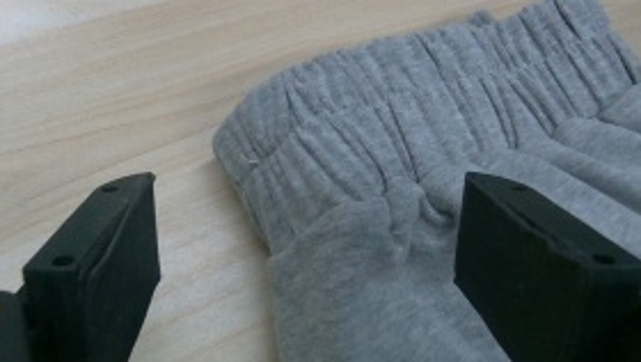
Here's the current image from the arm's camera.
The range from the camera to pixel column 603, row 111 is 20.8 centimeters.
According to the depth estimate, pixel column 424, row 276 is 15.2 centimeters from the camera.
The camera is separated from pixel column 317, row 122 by 14.7 centimeters.
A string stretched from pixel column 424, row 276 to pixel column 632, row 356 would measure 8.0 centimeters.
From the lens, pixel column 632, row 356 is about 7.2 centimeters away.
